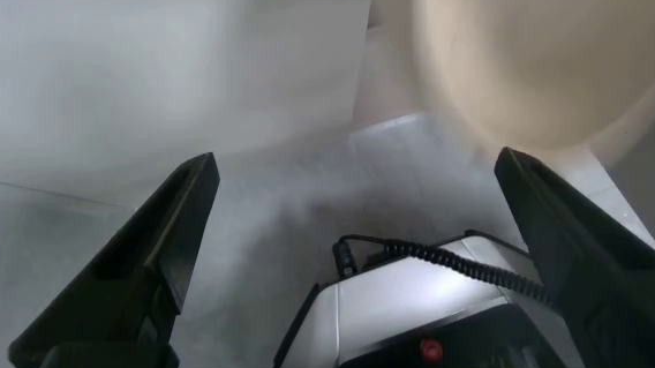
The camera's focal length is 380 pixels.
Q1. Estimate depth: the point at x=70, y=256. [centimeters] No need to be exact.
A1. 52

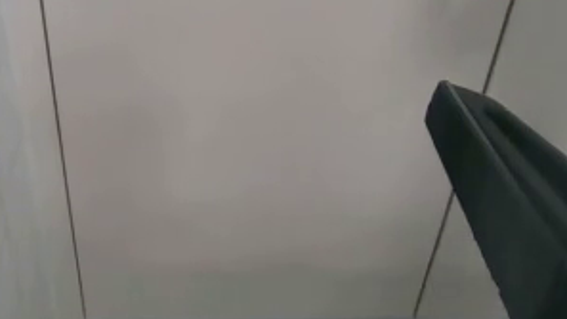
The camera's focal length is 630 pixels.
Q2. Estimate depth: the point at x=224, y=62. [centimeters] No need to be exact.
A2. 54

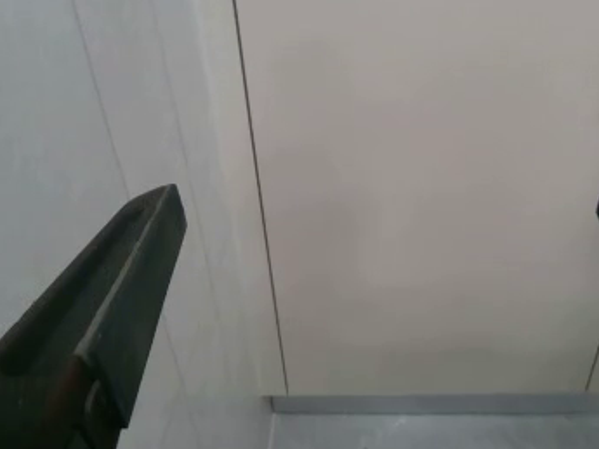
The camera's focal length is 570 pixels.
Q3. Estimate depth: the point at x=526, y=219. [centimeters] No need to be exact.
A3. 57

